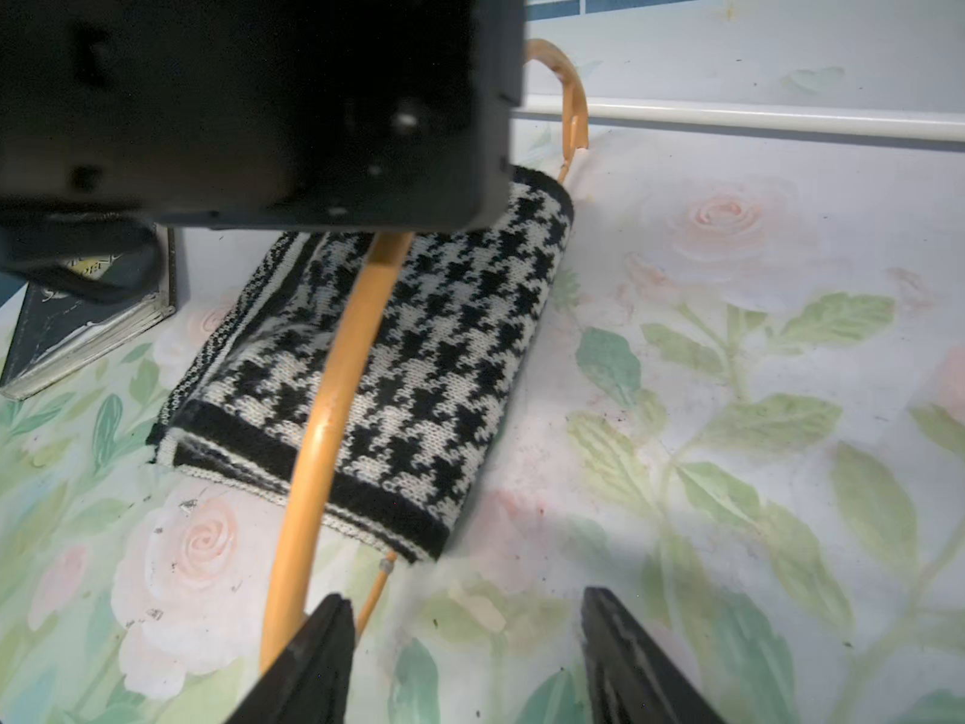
> how much to move the arm left or right and up or down so it lines up with the scarf at pixel (436, 350)
I need it in centimetres.
1.2 cm to the left; 0.6 cm up
> How far away along the pointing direction is the scarf at pixel (436, 350) from the gripper fingertips? I need it in centimetres.
12.8 cm
